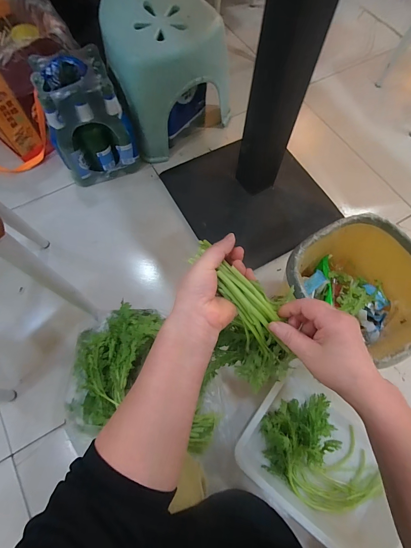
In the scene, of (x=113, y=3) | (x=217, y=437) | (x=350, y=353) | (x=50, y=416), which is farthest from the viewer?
(x=113, y=3)

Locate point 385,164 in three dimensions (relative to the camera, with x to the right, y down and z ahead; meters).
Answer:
(0.608, -0.370, 0.967)

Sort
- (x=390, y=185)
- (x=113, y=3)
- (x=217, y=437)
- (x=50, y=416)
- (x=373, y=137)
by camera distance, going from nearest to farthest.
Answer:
(x=217, y=437) → (x=50, y=416) → (x=113, y=3) → (x=390, y=185) → (x=373, y=137)

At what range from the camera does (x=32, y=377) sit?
65.8 centimetres

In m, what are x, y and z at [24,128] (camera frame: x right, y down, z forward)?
(-0.502, -0.402, 0.791)

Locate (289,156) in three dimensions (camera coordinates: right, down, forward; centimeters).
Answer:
(25.9, -36.2, 88.0)

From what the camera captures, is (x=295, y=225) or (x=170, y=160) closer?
(x=295, y=225)

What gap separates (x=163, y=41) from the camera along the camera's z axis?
0.701 metres

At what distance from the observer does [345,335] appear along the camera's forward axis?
273 mm

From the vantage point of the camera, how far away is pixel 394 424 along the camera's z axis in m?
0.251

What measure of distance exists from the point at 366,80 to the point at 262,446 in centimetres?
129.0

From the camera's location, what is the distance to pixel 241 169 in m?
0.738

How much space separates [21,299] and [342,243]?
0.788 meters

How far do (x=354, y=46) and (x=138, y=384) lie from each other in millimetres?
1509

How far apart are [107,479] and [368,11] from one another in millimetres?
1841

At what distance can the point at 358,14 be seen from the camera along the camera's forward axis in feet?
4.077

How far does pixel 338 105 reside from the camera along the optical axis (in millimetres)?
1068

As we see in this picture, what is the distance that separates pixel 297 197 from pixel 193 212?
1.001 ft

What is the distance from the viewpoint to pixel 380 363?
425mm

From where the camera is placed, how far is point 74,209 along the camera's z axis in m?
0.827

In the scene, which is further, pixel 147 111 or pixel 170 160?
pixel 170 160

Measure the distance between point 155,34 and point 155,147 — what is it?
25.9 cm

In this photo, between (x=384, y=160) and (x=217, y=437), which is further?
(x=384, y=160)
